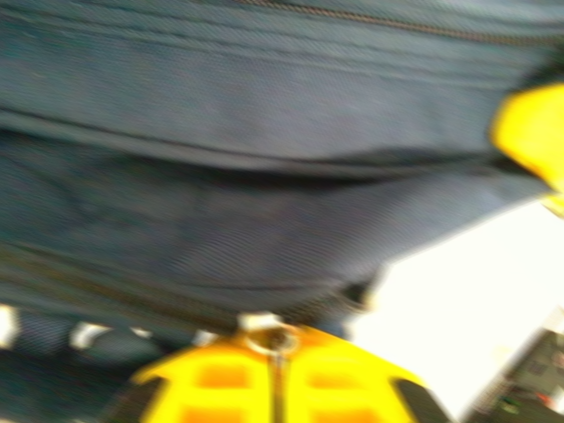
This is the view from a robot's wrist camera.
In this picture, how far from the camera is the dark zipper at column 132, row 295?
9.6 centimetres

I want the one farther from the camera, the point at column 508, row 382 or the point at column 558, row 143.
the point at column 508, row 382

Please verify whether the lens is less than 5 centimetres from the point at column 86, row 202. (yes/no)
no

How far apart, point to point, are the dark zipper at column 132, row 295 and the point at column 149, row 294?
0.5 centimetres

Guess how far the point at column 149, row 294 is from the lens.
9.6 centimetres

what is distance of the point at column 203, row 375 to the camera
6.9 centimetres

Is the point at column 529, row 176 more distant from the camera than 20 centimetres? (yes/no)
no

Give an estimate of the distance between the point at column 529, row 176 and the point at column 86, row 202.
13.3 centimetres

